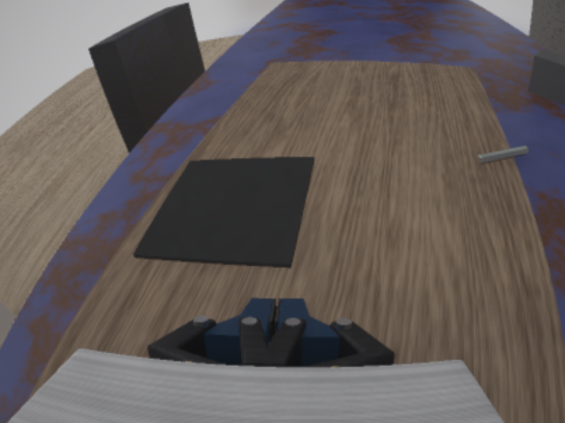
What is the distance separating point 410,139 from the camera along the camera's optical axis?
263 millimetres

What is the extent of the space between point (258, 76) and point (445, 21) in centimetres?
42.3

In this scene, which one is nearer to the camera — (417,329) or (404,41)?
(417,329)

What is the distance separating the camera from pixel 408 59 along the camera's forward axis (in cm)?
41.2

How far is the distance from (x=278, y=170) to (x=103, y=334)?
6.14 inches

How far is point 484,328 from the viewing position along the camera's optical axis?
0.14 meters

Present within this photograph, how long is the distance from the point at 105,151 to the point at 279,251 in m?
2.60

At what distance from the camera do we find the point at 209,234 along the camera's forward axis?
0.21m

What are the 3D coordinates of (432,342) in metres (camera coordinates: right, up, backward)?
(0.066, -0.058, -0.141)

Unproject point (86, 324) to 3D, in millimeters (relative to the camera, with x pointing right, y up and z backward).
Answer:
(-113, -63, -176)

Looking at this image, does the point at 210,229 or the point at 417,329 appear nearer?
the point at 417,329

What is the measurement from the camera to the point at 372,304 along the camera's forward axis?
162mm

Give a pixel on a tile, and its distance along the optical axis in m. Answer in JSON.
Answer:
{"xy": [232, 213], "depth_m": 0.223}

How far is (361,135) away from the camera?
0.907 feet

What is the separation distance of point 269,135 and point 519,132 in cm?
21.9

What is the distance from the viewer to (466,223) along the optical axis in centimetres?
18.9

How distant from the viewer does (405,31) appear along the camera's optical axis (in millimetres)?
524
